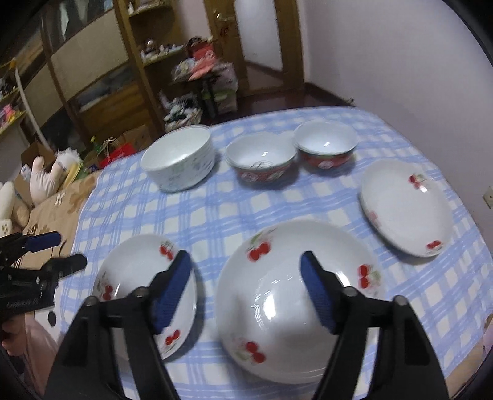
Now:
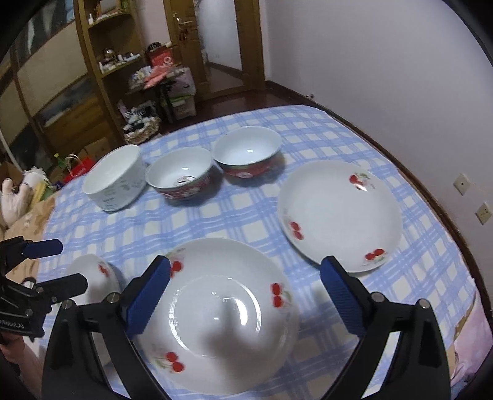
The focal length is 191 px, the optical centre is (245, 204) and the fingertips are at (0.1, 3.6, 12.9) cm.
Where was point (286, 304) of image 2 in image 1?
[372, 284]
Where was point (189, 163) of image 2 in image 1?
[269, 148]
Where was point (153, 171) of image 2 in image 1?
[230, 151]
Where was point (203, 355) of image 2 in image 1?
[287, 344]
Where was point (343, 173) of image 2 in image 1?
[405, 172]
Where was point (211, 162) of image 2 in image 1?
[294, 149]
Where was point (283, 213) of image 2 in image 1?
[363, 203]
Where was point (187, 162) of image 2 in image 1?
[267, 147]
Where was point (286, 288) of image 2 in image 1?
[375, 269]
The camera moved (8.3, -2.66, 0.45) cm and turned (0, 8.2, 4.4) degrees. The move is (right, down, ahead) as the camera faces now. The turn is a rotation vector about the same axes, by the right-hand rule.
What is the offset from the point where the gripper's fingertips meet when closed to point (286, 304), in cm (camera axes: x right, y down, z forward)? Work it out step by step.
Same point in image 1: (372, 284)
Lens distortion: too large to triangulate
Depth: about 17.9 cm
Right of the camera: about 4.3 cm
Down from the camera: about 10.6 cm
Offset = (right, down, depth) - fingertips = (4.3, 10.6, 17.9) - (0.1, 3.6, 12.9) = (4.2, 7.0, 5.0) cm
Between the fingers? no
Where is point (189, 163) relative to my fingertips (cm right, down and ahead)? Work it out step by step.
Same point in image 1: (269, 148)
Lens distortion: too large to triangulate
Depth: about 33.7 cm
Right of the camera: about -10.3 cm
Down from the camera: about -7.7 cm
Offset = (right, down, depth) - fingertips = (-10.3, -7.7, 33.7) - (0.1, 3.6, 12.9) = (-10.4, -11.3, 20.8) cm
Between the fingers? no
